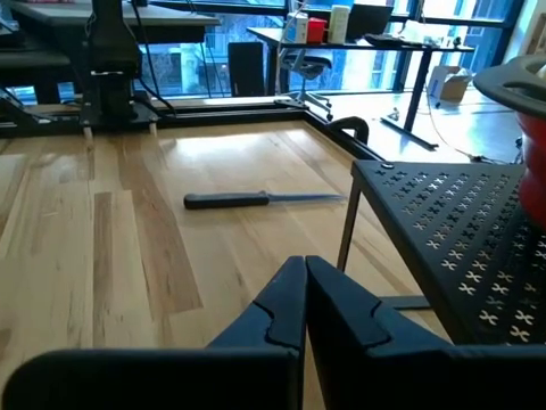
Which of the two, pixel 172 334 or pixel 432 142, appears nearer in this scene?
pixel 172 334

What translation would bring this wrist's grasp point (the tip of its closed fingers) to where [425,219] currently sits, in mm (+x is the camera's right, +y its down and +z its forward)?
(76, -11, 100)

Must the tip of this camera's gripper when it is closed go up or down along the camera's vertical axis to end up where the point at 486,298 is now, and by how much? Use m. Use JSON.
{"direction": "down", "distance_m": 0.021}

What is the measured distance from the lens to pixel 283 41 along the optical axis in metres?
2.392

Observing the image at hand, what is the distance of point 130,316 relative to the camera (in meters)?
0.306

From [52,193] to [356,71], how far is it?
390.5 cm

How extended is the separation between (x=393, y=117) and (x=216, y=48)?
184.2 cm

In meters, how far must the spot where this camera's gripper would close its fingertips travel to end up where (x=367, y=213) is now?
0.384

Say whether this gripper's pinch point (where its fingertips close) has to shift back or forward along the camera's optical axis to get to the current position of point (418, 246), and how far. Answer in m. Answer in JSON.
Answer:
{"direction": "forward", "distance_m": 0.076}

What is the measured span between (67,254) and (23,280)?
45mm

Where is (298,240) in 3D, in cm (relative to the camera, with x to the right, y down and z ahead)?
(2.9, 4.0, 41.6)

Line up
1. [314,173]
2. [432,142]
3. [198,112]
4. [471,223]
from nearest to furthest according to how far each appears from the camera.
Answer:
[471,223]
[314,173]
[198,112]
[432,142]

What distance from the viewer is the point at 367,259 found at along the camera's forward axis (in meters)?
0.397

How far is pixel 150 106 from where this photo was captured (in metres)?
0.694

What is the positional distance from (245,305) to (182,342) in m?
0.063

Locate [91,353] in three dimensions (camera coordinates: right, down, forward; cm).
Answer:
(-1.7, 1.4, 3.5)

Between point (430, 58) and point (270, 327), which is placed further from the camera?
point (430, 58)

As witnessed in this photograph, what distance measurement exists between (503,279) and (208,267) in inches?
10.36

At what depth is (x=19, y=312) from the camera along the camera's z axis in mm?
299

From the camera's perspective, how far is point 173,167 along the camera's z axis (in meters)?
0.550

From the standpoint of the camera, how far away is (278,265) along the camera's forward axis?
0.376 meters

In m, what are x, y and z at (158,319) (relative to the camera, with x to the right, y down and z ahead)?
(-0.095, 0.095, 0.305)

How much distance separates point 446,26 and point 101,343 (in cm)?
516.5

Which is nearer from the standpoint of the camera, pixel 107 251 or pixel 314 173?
pixel 107 251

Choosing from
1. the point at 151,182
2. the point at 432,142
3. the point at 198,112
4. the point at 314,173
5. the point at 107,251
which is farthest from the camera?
the point at 432,142

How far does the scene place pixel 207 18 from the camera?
1052mm

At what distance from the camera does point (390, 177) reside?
254mm
